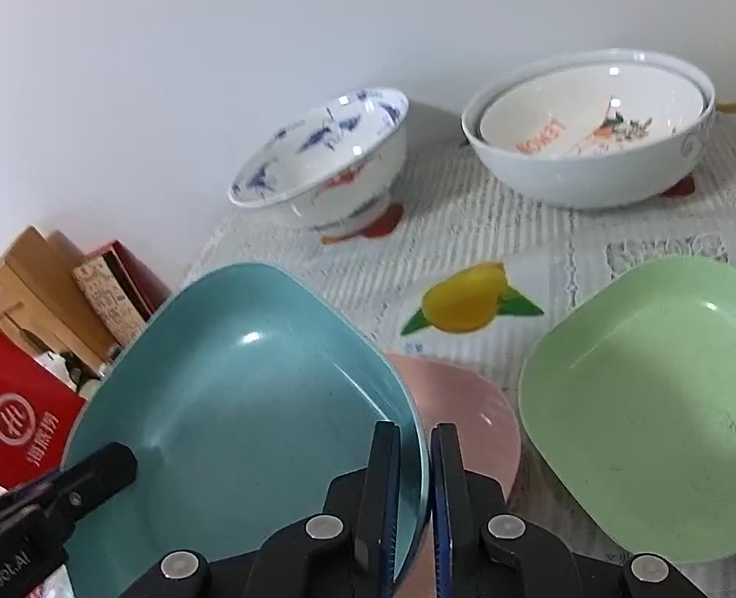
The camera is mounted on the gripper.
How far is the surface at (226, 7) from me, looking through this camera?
roughly 41.2 cm
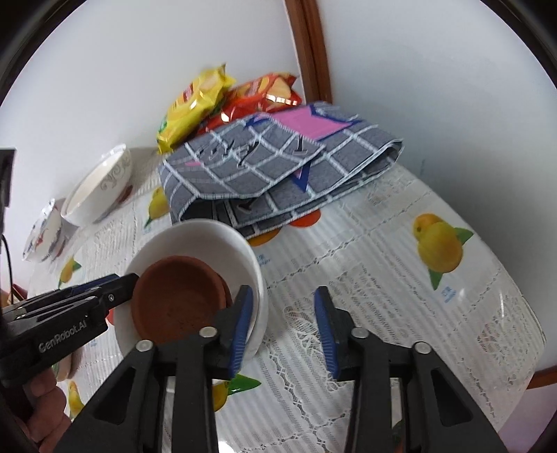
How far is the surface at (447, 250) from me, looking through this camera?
roughly 15.8 cm
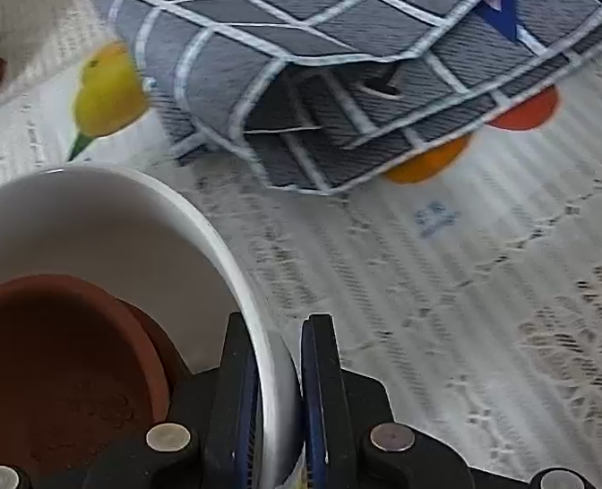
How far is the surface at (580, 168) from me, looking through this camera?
roughly 18.2 cm
